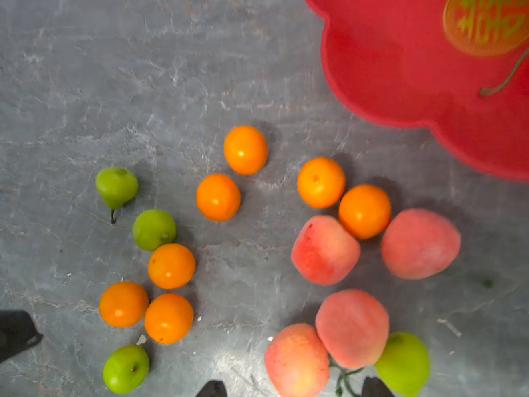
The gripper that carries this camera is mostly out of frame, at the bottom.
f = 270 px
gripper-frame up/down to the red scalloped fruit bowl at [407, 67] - 10 centimetres up
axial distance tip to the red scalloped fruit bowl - 16 centimetres
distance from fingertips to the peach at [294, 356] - 7 centimetres
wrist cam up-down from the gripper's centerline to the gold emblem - 13 centimetres up
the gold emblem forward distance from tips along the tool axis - 16 centimetres
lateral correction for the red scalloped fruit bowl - Right
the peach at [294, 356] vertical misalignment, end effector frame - 4 centimetres down
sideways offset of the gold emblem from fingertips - 13 centimetres to the right
